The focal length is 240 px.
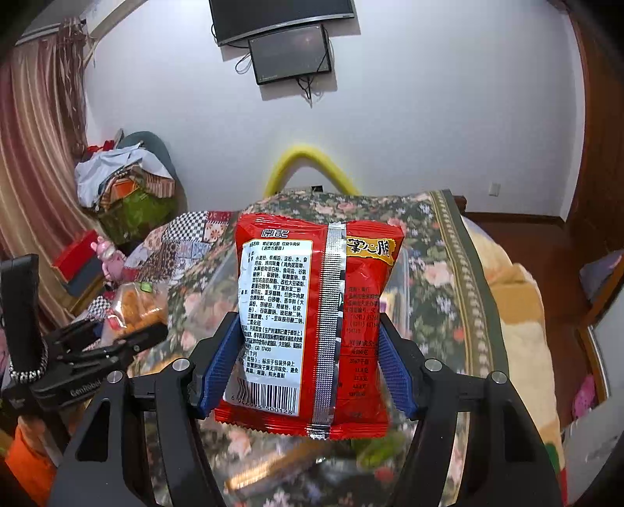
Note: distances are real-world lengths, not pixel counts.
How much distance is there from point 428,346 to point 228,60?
1.512 m

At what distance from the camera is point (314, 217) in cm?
58.2

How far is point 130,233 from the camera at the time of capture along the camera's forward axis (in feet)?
4.114

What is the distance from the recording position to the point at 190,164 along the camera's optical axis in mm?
1402

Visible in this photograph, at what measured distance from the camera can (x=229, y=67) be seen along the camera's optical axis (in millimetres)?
981

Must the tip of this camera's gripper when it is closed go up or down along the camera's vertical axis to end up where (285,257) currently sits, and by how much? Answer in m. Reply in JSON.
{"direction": "up", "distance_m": 0.037}

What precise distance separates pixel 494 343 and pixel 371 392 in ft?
0.809

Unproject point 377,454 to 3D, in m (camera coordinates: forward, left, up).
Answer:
(0.152, -0.063, -0.170)

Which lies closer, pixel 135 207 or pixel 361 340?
pixel 361 340

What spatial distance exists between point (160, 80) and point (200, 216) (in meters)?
1.112

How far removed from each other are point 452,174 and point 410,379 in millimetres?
1517

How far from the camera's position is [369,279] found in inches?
4.21

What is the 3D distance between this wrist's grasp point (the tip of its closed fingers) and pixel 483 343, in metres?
0.251

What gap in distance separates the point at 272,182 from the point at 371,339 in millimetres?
1409

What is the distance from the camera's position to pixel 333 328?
10.0cm

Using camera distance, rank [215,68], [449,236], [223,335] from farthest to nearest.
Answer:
[215,68] → [449,236] → [223,335]

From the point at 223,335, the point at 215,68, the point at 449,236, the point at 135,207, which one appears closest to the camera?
the point at 223,335

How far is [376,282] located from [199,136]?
5.136 ft

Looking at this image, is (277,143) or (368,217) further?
(277,143)

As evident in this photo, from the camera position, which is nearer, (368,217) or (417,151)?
(368,217)

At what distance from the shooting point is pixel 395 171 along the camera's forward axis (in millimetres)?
1264

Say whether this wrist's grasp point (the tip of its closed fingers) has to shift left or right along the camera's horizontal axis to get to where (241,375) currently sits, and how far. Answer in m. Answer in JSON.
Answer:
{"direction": "left", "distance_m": 0.030}

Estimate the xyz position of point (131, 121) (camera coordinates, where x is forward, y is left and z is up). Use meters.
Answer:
(1.198, 1.259, 1.002)

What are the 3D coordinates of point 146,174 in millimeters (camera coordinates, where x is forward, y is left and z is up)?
(1186, 973, 519)

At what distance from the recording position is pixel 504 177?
3.588 feet

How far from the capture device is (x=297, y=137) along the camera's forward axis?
1.229m

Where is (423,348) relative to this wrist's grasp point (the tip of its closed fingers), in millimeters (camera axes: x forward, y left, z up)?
(125, -143, -73)
